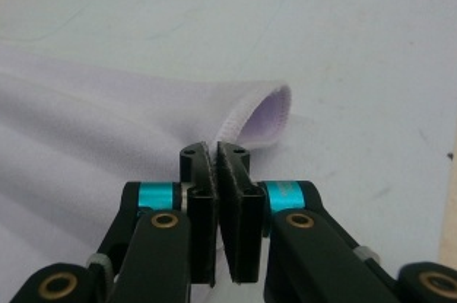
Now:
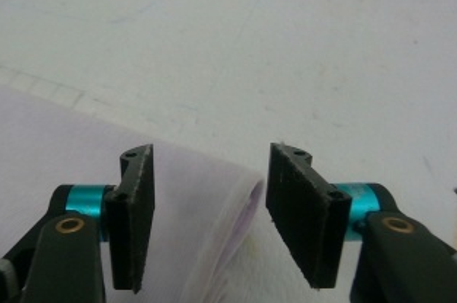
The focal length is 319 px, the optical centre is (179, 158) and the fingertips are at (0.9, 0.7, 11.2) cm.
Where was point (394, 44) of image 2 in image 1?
[393, 45]
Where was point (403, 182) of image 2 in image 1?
[400, 150]
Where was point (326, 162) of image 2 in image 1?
[330, 135]
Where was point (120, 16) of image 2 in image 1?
[156, 34]
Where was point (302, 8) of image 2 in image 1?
[311, 21]
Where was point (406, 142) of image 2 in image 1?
[403, 118]
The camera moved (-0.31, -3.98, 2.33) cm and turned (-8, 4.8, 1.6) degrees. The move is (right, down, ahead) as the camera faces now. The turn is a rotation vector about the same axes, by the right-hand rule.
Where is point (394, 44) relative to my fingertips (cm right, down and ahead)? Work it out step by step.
Same point in image 1: (393, 45)
Lens distortion: small
Corrected for the turn = (393, 45) rotated by (8, -4.8, -1.6) degrees = (364, -6)
Parallax in y = -6 - 44 = -50 px
Pixels from centre = -6 - 158 = -164 px
Depth = (focal length * move down - pixels from centre * move ahead) / parallax = (319 * (-3.98) - (-164) * 2.33) / (-50) = (-1269.62 - (-382.12)) / (-50) = -887.5 / (-50) = 17.8 cm
Right of the camera ≈ 12.2 cm
Down from the camera ≈ -6.5 cm
Offset = (right, down, depth) - fingertips = (12.2, -6.5, 17.8) - (0.9, 0.7, 11.2) = (11.3, -7.2, 6.6) cm
Is that point where the fingertips would close? no
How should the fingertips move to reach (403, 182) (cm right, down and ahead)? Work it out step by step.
Same point in image 1: (400, 150)
Lens distortion: small
Corrected for the turn = (400, 150) rotated by (8, -4.8, -1.6) degrees = (364, 101)
Parallax in y = 101 - 182 = -81 px
Pixels from centre = 101 - 158 = -57 px
Depth = (focal length * move down - pixels from centre * move ahead) / parallax = (319 * (-3.98) - (-57) * 2.33) / (-81) = (-1269.62 - (-132.81)) / (-81) = -1136.81 / (-81) = 14.0 cm
Right of the camera = (x - centre x) * depth / focal length = (403 - 179) * 14.0 / 319 = 9.8 cm
Down from the camera = (y - centre y) * depth / focal length = (182 - 158) * 14.0 / 319 = 1.1 cm
Offset = (right, down, depth) - fingertips = (9.8, 1.1, 14.0) - (0.9, 0.7, 11.2) = (8.9, 0.4, 2.8) cm
Is that point where the fingertips would close? no
